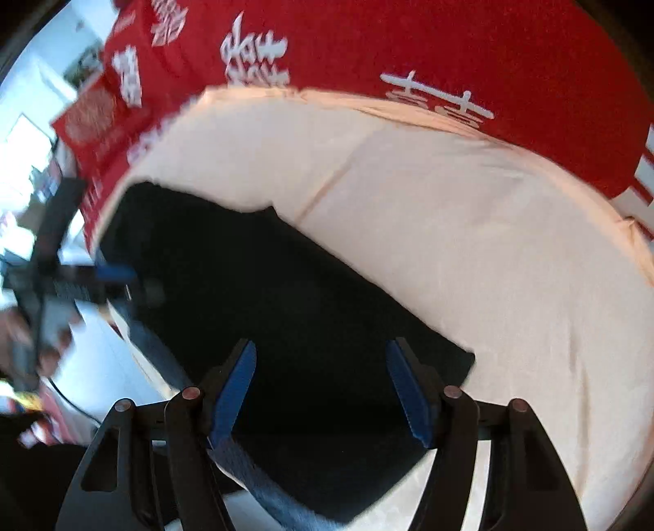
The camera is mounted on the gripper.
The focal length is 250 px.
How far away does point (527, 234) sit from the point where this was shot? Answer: approx. 17.6 centimeters
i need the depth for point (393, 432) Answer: approx. 14.9 centimeters
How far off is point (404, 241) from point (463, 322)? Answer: approx. 8.4 centimeters
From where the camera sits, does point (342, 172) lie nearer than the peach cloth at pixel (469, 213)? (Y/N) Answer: N
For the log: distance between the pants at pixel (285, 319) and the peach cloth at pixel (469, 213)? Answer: approx. 18.9 centimeters
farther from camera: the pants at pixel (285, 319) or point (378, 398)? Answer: the pants at pixel (285, 319)
